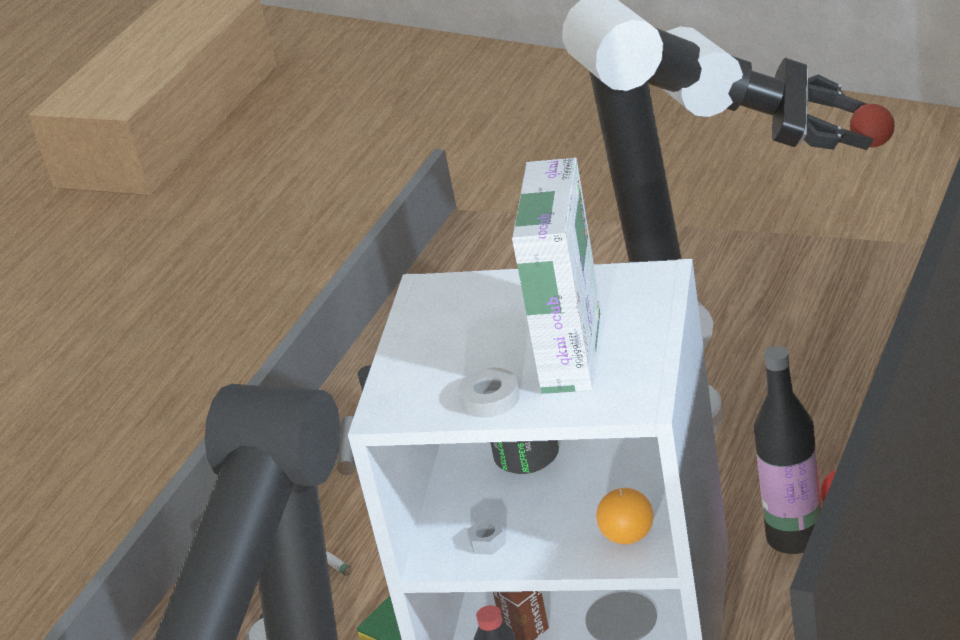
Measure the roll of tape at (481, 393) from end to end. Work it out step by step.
Real size ≈ 6.4 cm
Edges: (460, 398), (517, 386)
Size in pixels = √((517 - 460)² + (398 - 386)²) = 58 px
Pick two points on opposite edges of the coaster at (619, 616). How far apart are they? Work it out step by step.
Real size ≈ 9.0 cm
Edges: (586, 616), (656, 616)
Size in pixels = 656 - 586 = 70 px
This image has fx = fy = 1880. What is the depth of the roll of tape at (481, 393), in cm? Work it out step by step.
Depth = focal length × real size / size in pixels = 1880 × 6.4 / 58 = 207.4 cm
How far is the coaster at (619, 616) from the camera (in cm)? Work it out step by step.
Depth = focal length × real size / size in pixels = 1880 × 9.0 / 70 = 241.7 cm
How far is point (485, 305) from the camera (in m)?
2.25
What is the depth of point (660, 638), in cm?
236.7
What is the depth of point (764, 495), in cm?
245.0
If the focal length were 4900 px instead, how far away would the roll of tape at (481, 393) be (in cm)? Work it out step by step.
Depth = focal length × real size / size in pixels = 4900 × 6.4 / 58 = 540.7 cm
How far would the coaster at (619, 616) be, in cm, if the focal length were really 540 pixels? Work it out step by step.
Depth = focal length × real size / size in pixels = 540 × 9.0 / 70 = 69.4 cm
